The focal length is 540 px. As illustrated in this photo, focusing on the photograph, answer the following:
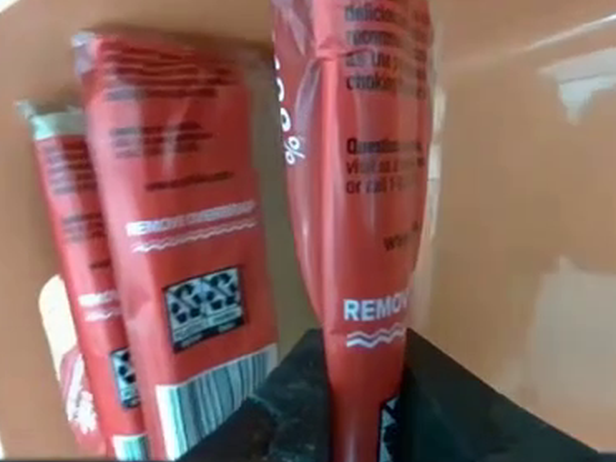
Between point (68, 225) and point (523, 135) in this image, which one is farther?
point (523, 135)

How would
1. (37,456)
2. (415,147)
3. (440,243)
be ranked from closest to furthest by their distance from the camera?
(415,147)
(37,456)
(440,243)

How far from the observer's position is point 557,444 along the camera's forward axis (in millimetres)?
60

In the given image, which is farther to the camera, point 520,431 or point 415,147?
point 415,147

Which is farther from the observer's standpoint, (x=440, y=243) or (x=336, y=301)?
(x=440, y=243)

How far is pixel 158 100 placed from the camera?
0.125m

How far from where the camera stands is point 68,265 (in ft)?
0.448

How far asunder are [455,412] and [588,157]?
118 mm

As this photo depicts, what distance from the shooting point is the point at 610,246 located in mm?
159

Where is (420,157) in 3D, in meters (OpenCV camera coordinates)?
(0.018, -0.012, 0.089)

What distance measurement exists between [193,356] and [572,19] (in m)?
0.137

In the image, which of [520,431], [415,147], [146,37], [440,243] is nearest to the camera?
[520,431]

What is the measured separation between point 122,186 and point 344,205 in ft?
0.208

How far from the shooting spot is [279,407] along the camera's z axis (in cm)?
6.8

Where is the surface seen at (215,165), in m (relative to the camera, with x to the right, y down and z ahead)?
(-0.023, -0.016, 0.133)

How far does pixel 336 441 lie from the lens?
80 millimetres

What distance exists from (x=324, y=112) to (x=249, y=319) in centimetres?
7.2

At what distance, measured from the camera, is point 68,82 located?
133mm

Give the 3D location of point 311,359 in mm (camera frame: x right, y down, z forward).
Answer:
(0, 21, 87)

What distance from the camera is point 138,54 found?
0.124m

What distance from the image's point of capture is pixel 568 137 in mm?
159

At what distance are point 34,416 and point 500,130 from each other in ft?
0.539

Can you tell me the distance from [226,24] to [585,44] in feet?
0.328
